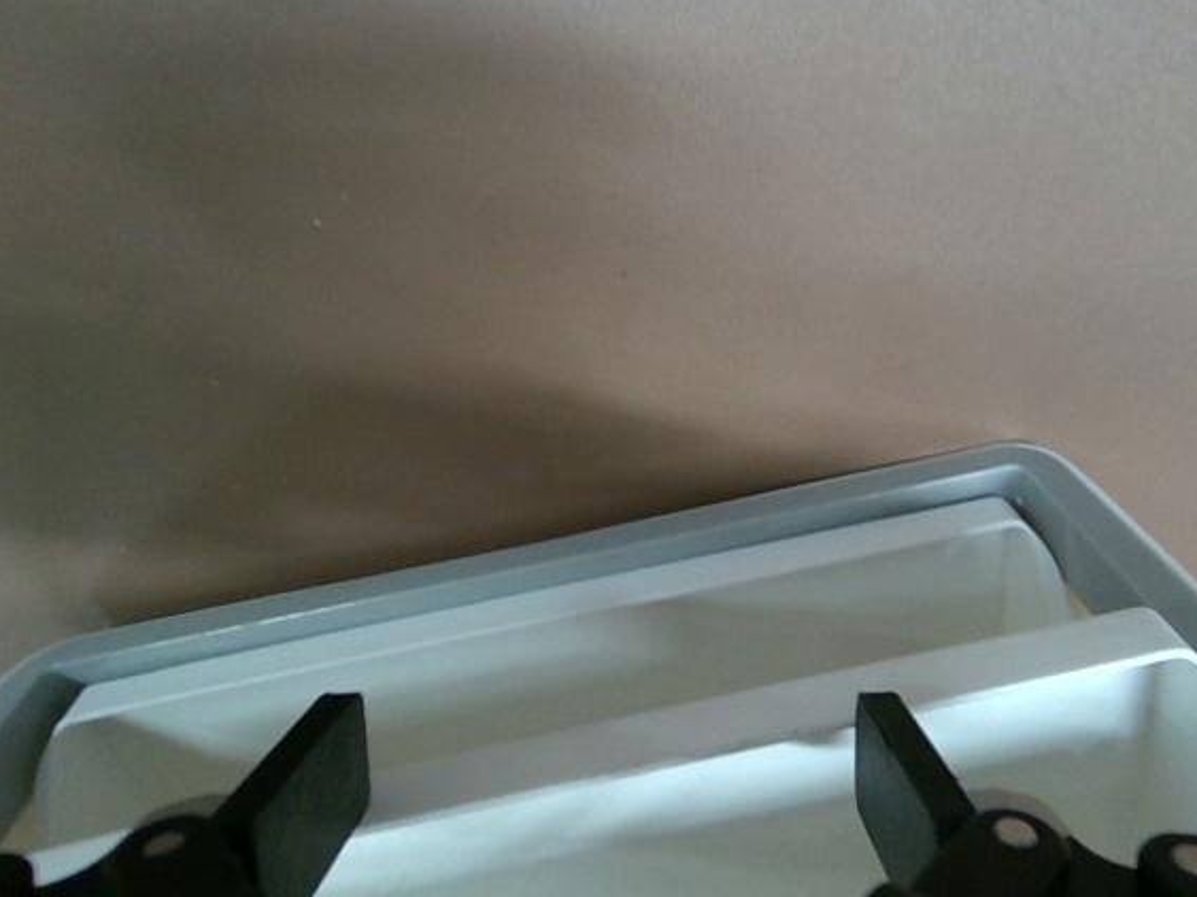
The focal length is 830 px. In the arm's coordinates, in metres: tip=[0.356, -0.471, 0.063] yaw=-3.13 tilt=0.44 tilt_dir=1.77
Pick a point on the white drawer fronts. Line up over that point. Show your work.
White drawer fronts: pixel (619, 623)
Where the gripper would land: (616, 707)
Gap right in the picture ≈ 0.002 m
Gap up in the picture ≈ -0.013 m, after correcting for the viewing angle (in raw pixels, the point is above the landing spot)
Picture right, in the arm's axes = (cos(yaw), sin(yaw)) = (cos(-3.13), sin(-3.13)) = (-1.000, -0.012)
Picture up, in the arm's axes = (-sin(yaw), cos(yaw)) = (0.012, -1.000)
Move = gap right × picture right + gap up × picture up = 0.002 × (-1.000, -0.012) + (-0.013) × (0.012, -1.000) = (-0.002, 0.013) m
New position = tip + move = (0.356, -0.471) + (-0.002, 0.013) = (0.354, -0.458) m
Distance to move = √((-0.002)² + 0.013²) = 0.013 m
Lined up before the move (within 0.02 m)? 0.013 < 0.02, so yes
